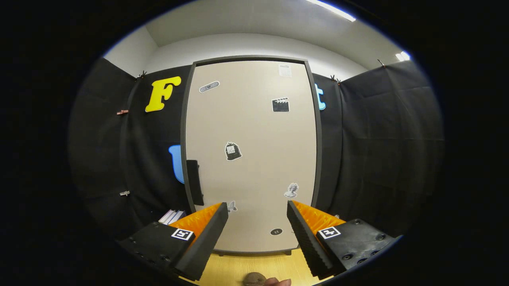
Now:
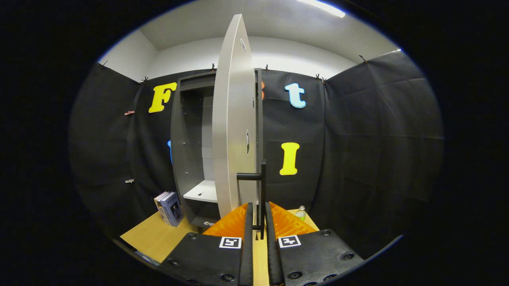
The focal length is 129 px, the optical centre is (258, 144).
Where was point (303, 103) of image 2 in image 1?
[323, 105]
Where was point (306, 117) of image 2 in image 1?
[325, 120]
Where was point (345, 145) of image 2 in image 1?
[365, 149]
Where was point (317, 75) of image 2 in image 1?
[332, 76]
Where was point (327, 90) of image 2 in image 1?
[343, 92]
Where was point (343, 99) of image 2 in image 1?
[361, 102]
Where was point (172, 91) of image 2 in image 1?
[175, 86]
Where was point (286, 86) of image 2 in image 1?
hidden
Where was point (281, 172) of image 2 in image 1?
hidden
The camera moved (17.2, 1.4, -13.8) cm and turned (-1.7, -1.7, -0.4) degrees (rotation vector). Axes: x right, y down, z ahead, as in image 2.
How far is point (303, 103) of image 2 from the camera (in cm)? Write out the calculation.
In image 1: (323, 105)
Lens distortion: too large to triangulate
Depth ≈ 107.1 cm
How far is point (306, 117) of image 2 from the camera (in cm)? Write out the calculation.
In image 1: (325, 120)
Lens distortion: too large to triangulate
Depth ≈ 109.2 cm
